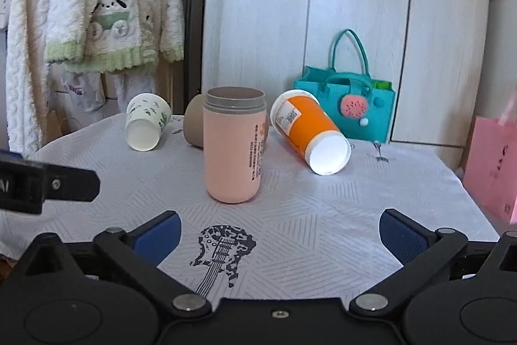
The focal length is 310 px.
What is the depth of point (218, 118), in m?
0.283
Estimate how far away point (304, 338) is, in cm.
4.8
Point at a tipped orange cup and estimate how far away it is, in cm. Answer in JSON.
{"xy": [309, 130], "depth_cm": 41.1}
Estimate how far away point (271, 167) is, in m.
0.412
